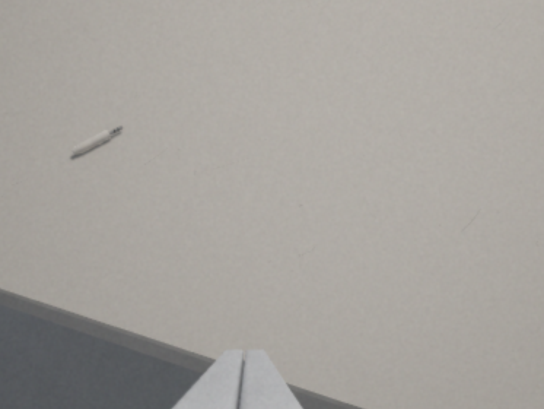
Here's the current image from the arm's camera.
Prompt: Could you figure out which of point (518, 213) and the plug located at (95, 140) is farther away?
Response: plug located at (95, 140)

Prompt: Distance of point (53, 117) from the lens, in centimeters? Leave out the unit.
Response: 50.1

Prompt: Is point (168, 9) nearer to the camera than point (385, 183), or the other way round?
Response: point (385, 183)

Prompt: Distance of point (226, 72) from the lens, in centimeters? Leave out the unit.
Response: 52.3

